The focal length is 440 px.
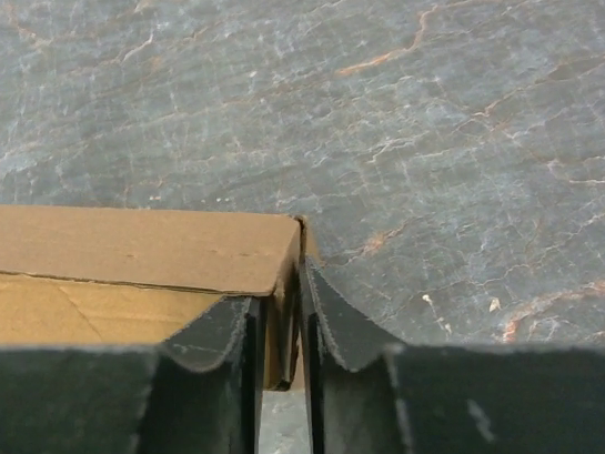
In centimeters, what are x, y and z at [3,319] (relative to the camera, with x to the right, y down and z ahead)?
(-10.9, 3.4, 15.4)

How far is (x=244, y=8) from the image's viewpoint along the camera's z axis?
440 mm

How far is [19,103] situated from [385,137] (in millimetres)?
366

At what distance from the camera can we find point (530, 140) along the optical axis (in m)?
0.362

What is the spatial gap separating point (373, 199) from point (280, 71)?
157 millimetres

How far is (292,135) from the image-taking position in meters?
0.383

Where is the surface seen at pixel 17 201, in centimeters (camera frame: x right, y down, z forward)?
(-26.2, -2.3, 38.6)

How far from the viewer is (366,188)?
36.0cm

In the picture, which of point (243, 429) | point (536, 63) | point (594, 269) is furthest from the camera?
point (536, 63)

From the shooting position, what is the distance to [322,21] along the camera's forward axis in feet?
1.391

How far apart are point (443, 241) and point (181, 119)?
25.6cm

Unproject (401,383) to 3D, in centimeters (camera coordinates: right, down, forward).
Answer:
(0.8, 1.2, 3.5)

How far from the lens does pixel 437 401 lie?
3.2 cm

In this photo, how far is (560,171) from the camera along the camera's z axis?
35.1 centimetres

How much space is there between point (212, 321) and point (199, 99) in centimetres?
35.2

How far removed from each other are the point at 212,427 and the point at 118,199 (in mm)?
358

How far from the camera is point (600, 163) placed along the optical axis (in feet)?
1.149

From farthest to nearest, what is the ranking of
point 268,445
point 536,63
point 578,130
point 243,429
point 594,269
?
point 536,63, point 578,130, point 594,269, point 268,445, point 243,429

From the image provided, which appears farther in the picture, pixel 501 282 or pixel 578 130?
pixel 578 130

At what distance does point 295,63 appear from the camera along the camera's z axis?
40.9cm

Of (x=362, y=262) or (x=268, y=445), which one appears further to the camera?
(x=362, y=262)

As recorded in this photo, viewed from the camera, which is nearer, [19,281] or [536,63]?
[19,281]

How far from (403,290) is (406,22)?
0.854ft
